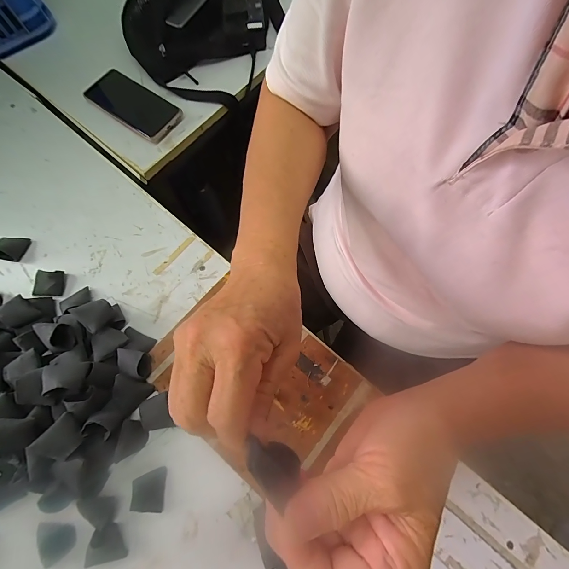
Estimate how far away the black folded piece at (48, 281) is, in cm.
40.1
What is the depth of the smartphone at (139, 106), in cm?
47.8
